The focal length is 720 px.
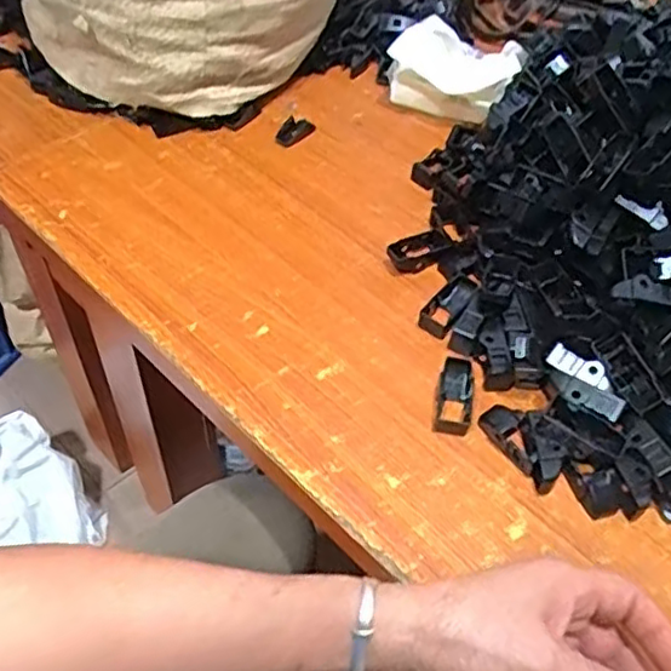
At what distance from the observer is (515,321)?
50.6 cm

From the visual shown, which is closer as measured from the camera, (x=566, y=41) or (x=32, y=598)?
(x=32, y=598)

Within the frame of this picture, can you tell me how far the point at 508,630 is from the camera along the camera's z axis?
30.9 cm

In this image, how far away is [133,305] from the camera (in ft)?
1.683

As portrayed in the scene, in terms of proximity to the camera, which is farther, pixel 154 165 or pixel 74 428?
pixel 74 428

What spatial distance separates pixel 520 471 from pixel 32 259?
65.1 cm

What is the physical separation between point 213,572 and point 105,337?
594 millimetres

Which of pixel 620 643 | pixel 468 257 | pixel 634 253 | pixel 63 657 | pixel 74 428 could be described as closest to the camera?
pixel 63 657

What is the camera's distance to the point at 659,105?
52.4 cm

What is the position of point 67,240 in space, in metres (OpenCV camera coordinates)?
(-0.207, -0.073, 0.553)

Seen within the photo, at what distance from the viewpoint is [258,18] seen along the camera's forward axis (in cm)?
60.7

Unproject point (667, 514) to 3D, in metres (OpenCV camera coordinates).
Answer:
(0.200, 0.108, 0.433)

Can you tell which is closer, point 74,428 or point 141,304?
point 141,304

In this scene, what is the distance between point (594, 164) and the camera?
508 millimetres

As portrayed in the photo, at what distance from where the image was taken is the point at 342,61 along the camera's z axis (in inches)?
28.76

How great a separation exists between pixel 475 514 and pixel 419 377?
4.05 inches

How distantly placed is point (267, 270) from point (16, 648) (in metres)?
0.318

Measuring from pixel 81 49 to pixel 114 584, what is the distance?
1.569ft

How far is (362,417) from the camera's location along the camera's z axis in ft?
1.546

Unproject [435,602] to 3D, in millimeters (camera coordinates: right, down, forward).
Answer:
(44, 119, 319)

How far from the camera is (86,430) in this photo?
43.65 inches

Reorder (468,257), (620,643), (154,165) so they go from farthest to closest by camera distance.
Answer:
(154,165) → (468,257) → (620,643)

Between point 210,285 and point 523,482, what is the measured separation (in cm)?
26.2
